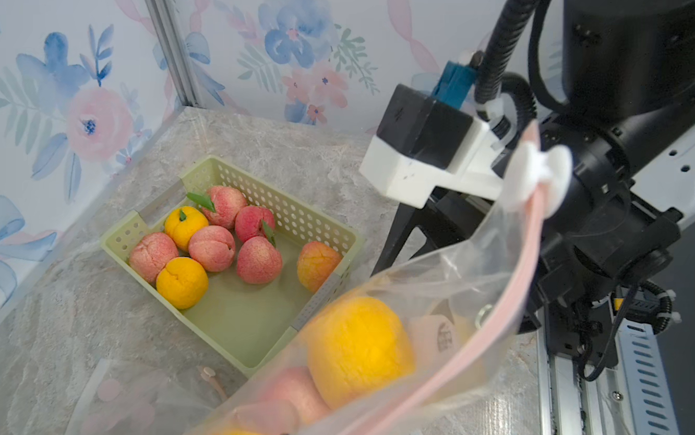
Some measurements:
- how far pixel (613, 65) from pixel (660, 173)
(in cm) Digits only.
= 27.0
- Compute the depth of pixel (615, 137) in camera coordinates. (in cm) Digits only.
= 20.7
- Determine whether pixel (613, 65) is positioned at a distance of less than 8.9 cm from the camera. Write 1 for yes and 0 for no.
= 0
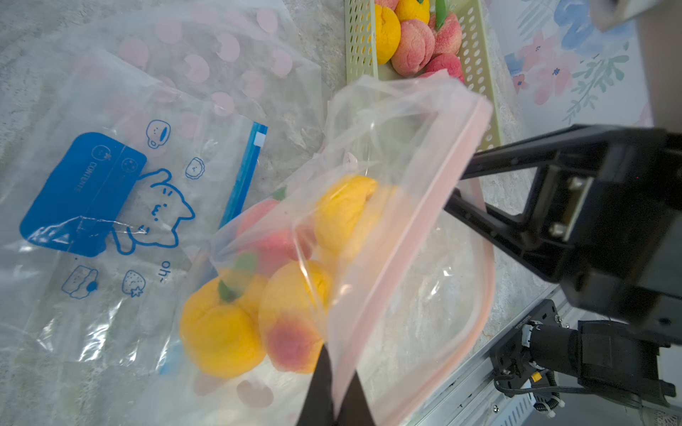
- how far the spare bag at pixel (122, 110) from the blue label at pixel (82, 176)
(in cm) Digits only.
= 6.7
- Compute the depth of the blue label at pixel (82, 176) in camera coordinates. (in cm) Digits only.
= 18.9
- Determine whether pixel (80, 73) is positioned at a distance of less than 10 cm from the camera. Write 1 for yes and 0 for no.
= 0
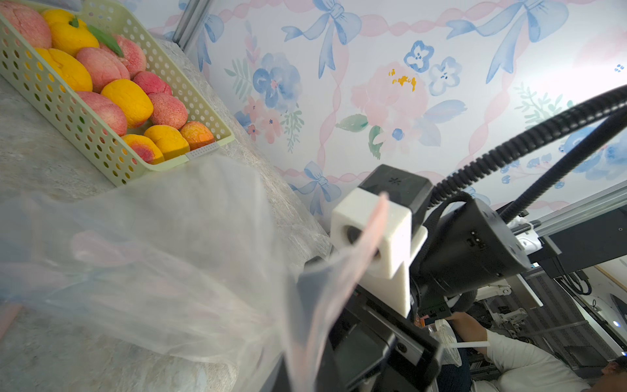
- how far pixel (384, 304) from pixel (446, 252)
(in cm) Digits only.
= 6.9
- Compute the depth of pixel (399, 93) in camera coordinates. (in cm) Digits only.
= 56.0
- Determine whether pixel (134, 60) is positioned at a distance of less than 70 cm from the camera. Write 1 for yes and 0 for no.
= 1
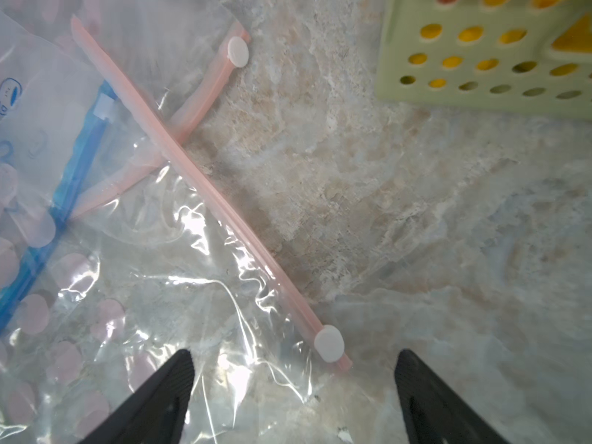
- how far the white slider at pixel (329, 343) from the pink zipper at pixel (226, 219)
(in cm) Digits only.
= 8.8
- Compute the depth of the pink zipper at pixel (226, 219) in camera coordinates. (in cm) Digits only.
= 14.4
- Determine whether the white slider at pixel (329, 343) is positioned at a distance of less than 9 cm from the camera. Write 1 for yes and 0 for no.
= 0
